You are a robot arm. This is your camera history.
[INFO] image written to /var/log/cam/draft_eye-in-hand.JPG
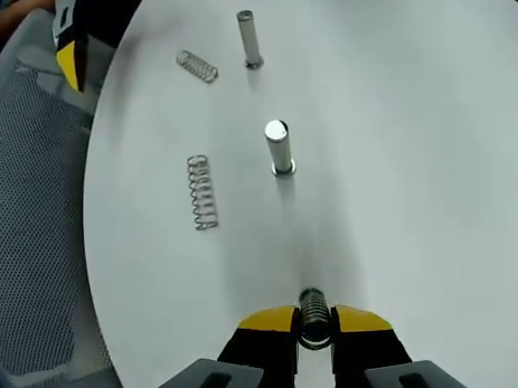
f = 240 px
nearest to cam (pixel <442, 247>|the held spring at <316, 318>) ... The held spring at <316, 318>.
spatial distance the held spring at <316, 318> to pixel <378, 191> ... 10 cm.
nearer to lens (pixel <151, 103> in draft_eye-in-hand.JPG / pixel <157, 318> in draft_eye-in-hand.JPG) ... Pixel <157, 318> in draft_eye-in-hand.JPG.
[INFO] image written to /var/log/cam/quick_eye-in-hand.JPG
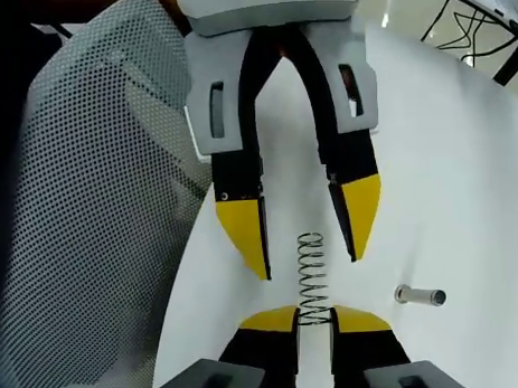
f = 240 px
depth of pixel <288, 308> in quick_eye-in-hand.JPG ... 10 cm.
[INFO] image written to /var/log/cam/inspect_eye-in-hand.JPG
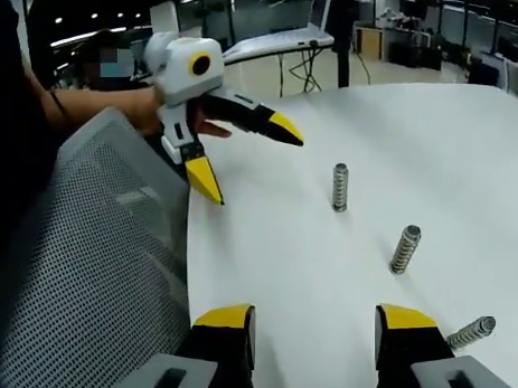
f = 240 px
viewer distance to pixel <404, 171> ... 28 cm.
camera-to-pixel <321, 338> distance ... 16 cm.
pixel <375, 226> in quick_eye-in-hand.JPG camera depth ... 19 cm.
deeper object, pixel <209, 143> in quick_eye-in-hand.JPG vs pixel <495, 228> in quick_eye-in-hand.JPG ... Pixel <495, 228> in quick_eye-in-hand.JPG.
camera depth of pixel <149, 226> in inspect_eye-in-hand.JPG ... 27 cm.
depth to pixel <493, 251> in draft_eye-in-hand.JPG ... 12 cm.
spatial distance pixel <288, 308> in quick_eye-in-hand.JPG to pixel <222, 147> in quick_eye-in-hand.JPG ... 8 cm.
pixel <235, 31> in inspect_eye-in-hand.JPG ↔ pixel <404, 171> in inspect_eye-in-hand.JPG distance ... 497 cm.
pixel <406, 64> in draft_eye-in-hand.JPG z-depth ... 17 cm.
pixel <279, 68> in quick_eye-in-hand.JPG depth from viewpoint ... 27 cm.
